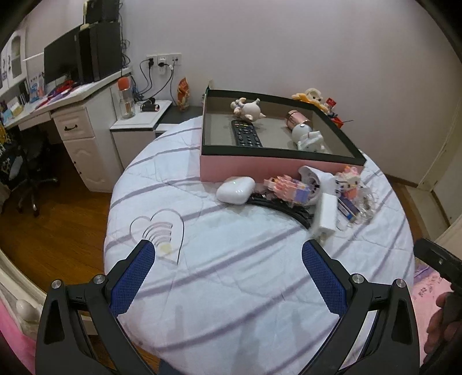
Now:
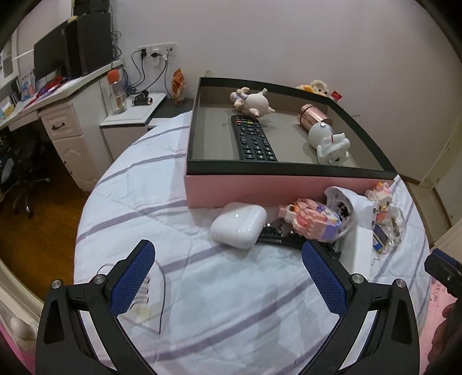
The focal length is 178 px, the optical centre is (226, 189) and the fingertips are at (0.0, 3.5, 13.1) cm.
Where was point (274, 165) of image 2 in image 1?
[261, 150]
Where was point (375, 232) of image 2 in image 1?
[344, 203]
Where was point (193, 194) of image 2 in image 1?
[205, 169]
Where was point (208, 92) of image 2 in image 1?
[213, 102]
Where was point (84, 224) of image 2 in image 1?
[119, 194]
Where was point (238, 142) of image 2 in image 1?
[236, 139]
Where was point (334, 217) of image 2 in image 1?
[304, 185]
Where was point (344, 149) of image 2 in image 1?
[318, 142]
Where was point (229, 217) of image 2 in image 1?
[229, 184]
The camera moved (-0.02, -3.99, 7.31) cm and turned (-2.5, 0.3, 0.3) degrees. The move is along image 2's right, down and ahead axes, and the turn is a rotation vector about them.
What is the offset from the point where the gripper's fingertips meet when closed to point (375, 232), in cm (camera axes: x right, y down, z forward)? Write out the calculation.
Same point in image 1: (344, 203)
Lens distortion: too large to triangulate
Estimated depth ≈ 15.5 cm
Right of the camera ≈ 18.0 cm
Down from the camera ≈ 5.2 cm
From the fingertips = (right, down, depth) − fingertips = (18.0, 5.2, 15.5) − (0.0, 3.5, 13.1) = (18.0, 1.7, 2.4) cm
Would the fingertips close on that exact spot? no
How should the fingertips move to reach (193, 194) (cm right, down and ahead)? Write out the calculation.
Same point in image 1: (205, 169)
Lens distortion: small
Without the rotation = (205, 169) rotated by (2.5, -0.3, -0.3) degrees = (204, 161)
Shift in y = 161 − 194 = -33 px
Pixels from centre = 161 − 189 = -28 px
Depth = (focal length × move down − pixels from centre × move ahead) ÷ shift = (178 × (-3.99) − (-28) × 7.31) ÷ (-33) = (-710.22 − (-204.68)) ÷ (-33) = -505.54 ÷ (-33) = 15.3 cm
Right of the camera = (x − centre x) × depth ÷ focal length = (193 − 226) × 15.3 ÷ 178 = -2.8 cm
Down from the camera = (y − centre y) × depth ÷ focal length = (194 − 189) × 15.3 ÷ 178 = 0.4 cm
From the fingertips = (right, down, depth) − fingertips = (-2.8, 0.4, 15.3) − (0.0, 3.5, 13.1) = (-2.8, -3.1, 2.2) cm
Would the fingertips close on that exact spot? no
